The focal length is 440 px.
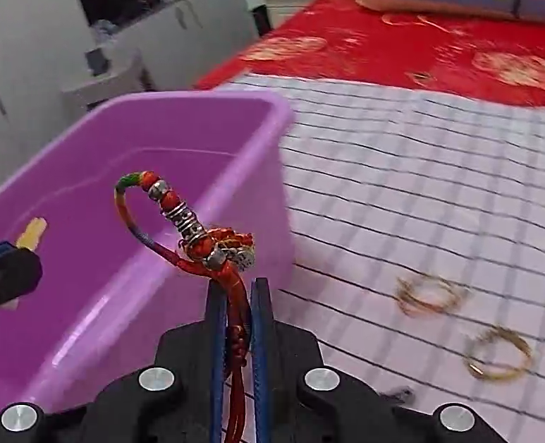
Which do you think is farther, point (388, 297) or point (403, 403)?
point (388, 297)

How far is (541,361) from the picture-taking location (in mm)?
324

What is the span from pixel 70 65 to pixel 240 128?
1.528 m

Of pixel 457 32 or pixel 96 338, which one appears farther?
pixel 457 32

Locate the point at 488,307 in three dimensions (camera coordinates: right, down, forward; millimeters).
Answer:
(212, 85, 382)

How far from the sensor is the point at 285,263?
45.1 centimetres

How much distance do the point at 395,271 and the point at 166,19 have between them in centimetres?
191.9

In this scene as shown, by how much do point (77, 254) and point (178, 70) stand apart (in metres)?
1.818

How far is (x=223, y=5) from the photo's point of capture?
219.4cm

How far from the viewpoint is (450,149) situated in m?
0.574

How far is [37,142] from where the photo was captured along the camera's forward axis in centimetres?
156.6

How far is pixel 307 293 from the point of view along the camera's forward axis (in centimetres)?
44.4

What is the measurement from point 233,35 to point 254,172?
7.431 ft

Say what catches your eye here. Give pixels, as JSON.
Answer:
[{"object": "beaded bracelet", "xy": [194, 228]}]

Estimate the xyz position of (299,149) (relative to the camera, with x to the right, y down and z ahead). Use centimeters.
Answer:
(4.2, -10.8, 64.3)

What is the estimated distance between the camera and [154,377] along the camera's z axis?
0.077 metres

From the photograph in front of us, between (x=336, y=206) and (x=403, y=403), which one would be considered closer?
(x=403, y=403)

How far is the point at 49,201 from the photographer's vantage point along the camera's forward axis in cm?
41.7
